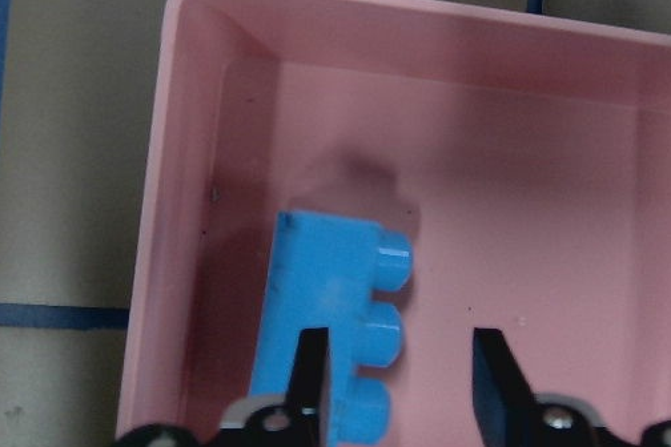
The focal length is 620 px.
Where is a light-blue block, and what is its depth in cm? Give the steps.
Location: (329, 261)
Endpoints: (261, 323), (401, 345)
Apparent span = √((401 − 261)² + (345 − 323)²) = 142 px
True span ≈ 5.7 cm
Depth = focal length × true span ÷ apparent span = 620 × 5.7 ÷ 142 = 24.9 cm
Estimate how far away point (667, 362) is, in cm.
31.7
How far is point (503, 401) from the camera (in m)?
0.120
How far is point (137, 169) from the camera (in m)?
0.281
